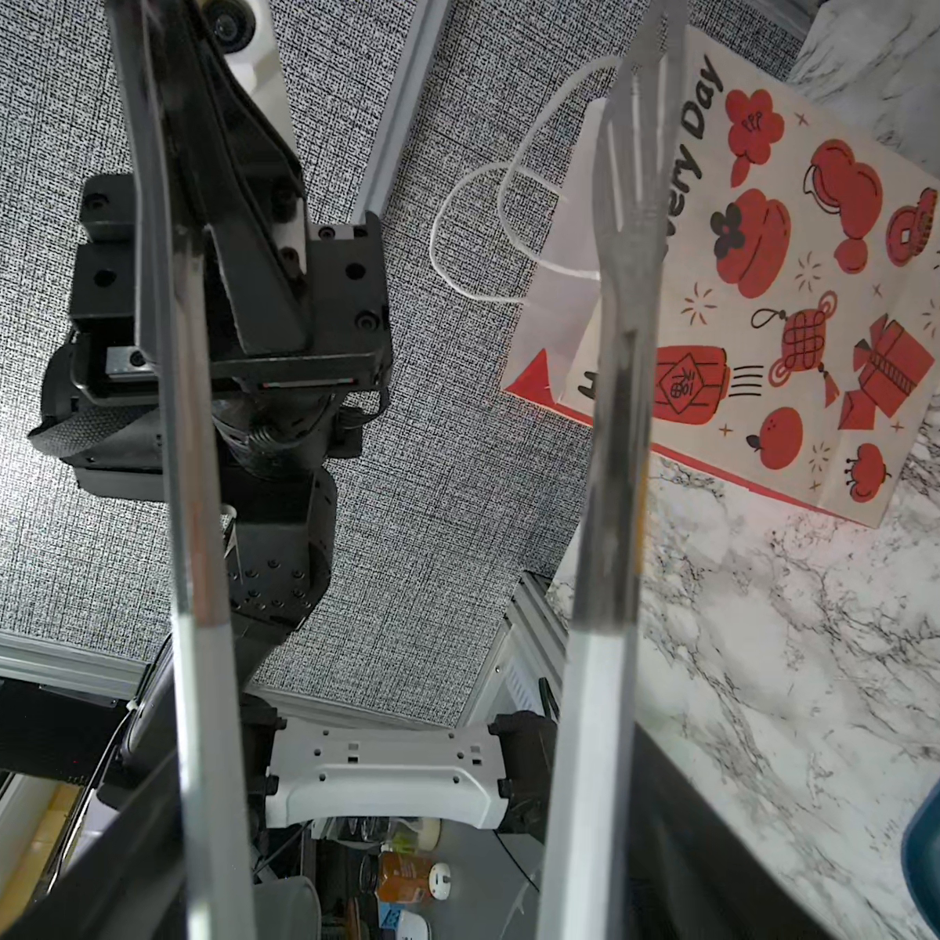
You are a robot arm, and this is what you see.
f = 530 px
What's the forward offset of the paper bag at (824, 249) from the fingertips along the tool axis? Roughly 28.2 cm.
Give the two-axis move, ignoring depth, that centers the gripper on the paper bag at (824, 249). The offset is 25.3 cm to the right and 5.0 cm up.
